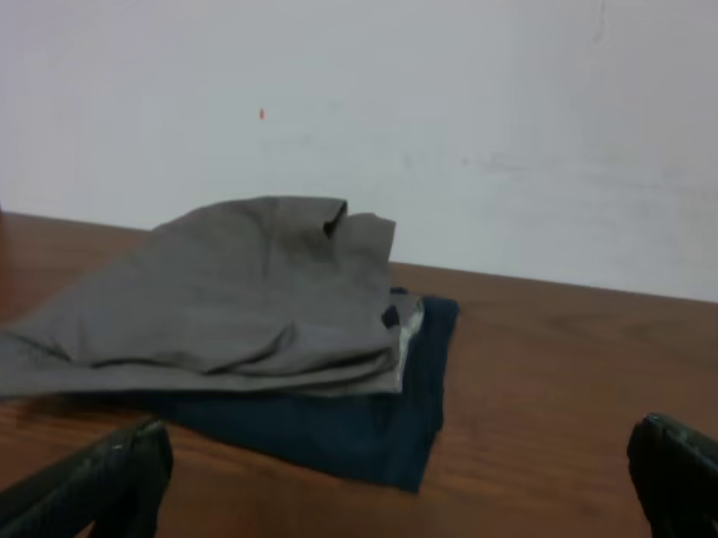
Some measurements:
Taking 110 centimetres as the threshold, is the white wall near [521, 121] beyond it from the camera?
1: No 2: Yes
1
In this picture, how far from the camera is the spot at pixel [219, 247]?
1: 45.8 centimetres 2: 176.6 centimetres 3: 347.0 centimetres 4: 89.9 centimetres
1
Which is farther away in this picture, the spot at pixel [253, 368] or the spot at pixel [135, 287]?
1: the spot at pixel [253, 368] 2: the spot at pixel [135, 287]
2
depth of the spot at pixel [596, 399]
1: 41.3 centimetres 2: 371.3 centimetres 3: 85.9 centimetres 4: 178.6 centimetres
1
